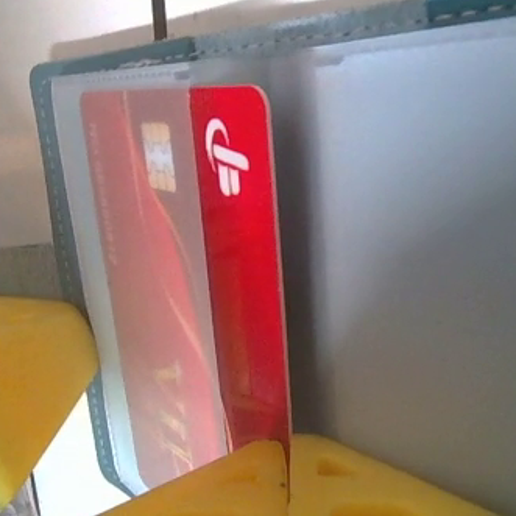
<question>Checking alignment with the red credit card: does the arm go left or right?
A) left
B) right</question>
<answer>A</answer>
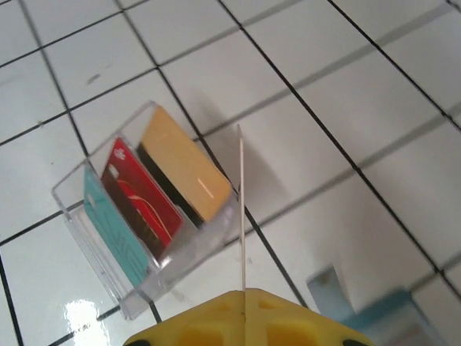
<question>Checking alignment with the red credit card seen at [137, 185]: does the arm go left or right?
A) left
B) right</question>
<answer>A</answer>
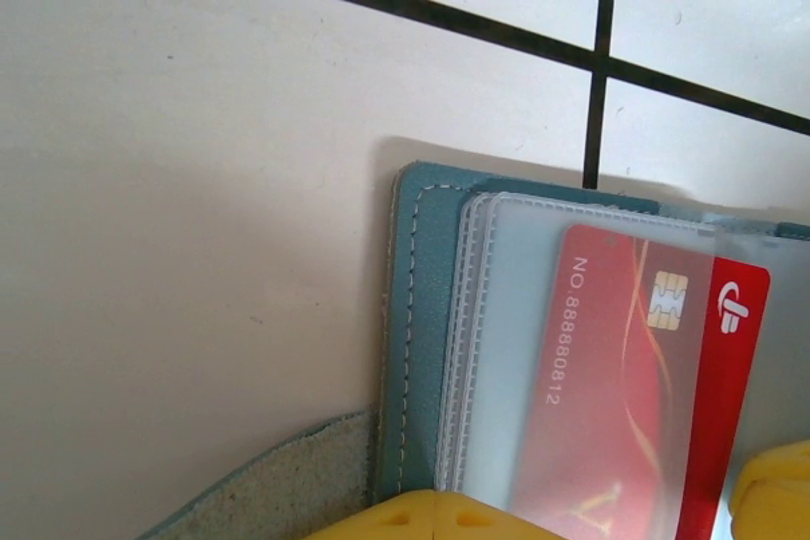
<question>Checking alignment with the red credit card seen at [739, 284]: does the arm go left or right?
A) left
B) right</question>
<answer>B</answer>
